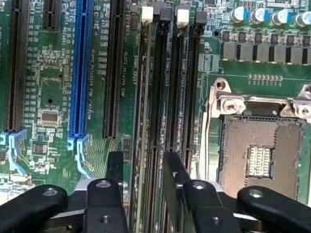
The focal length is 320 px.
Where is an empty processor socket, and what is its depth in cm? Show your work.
Pixel: (261, 149)
Edges: (222, 154), (298, 161)
Span in pixels = √((298 - 222)² + (161 - 154)²) = 76 px
Actual span ≈ 4.9 cm
Depth = focal length × actual span / span in pixels = 320 × 4.9 / 76 = 20.6 cm
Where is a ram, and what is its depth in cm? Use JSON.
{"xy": [142, 117], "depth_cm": 20.1}
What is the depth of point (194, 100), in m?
0.20
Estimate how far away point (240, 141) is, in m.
0.20
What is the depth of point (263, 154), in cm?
20.0
